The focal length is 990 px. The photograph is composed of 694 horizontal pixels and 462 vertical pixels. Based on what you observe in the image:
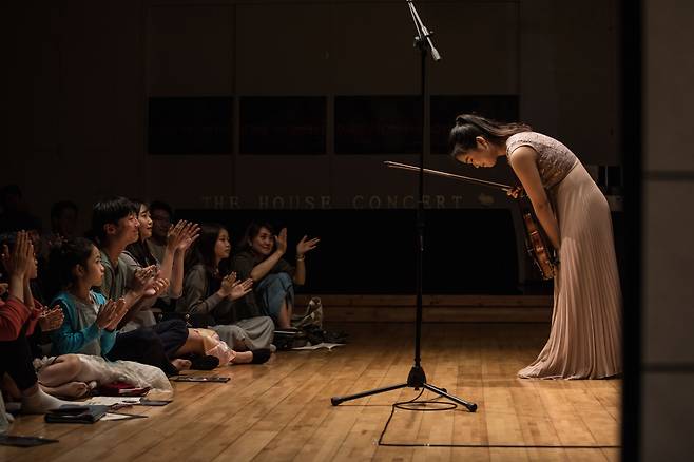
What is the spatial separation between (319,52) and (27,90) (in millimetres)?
3289

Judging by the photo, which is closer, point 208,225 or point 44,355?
point 44,355

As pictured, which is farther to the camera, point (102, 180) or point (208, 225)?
point (102, 180)

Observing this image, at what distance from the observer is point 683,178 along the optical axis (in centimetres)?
174

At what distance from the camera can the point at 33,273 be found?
4.08 meters

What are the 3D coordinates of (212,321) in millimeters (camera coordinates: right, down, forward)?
(-839, 562, 6168)

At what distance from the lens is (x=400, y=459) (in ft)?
10.4

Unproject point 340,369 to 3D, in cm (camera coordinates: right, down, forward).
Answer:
(-4, 78, 558)

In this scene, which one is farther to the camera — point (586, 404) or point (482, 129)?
point (482, 129)

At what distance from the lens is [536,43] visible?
35.2ft

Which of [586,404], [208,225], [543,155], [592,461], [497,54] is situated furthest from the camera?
[497,54]

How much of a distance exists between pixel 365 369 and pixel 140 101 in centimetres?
640

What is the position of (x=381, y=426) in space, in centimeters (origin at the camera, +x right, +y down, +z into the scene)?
(13, 74, 374)

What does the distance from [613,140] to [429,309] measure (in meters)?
3.18

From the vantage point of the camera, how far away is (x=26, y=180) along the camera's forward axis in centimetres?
1102

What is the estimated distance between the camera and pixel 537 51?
10727 mm

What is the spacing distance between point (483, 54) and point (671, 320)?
30.9 ft

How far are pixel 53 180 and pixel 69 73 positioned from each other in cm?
122

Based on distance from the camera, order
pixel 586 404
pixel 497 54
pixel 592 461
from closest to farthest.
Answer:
pixel 592 461 < pixel 586 404 < pixel 497 54

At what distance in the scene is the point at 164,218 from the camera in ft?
23.6

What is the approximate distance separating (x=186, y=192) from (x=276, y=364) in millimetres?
5520

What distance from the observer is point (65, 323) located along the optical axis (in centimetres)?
439

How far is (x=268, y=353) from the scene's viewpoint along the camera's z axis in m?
6.01
